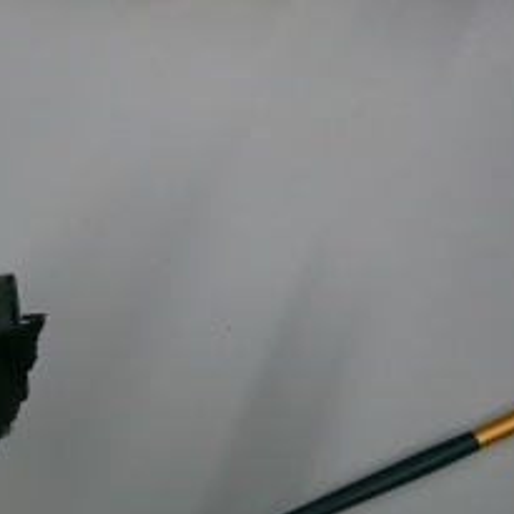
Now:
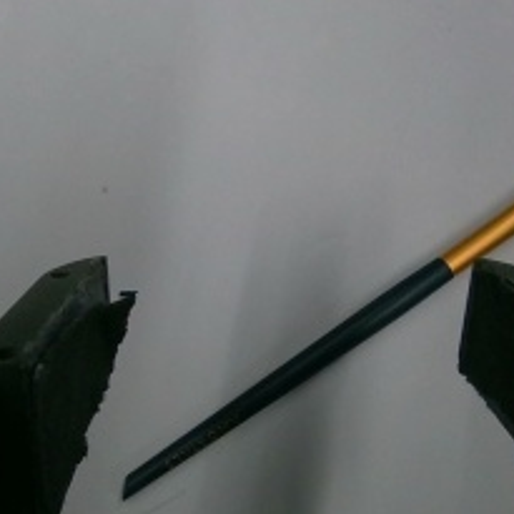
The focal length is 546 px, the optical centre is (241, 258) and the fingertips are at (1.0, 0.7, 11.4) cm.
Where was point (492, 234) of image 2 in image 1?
[511, 423]
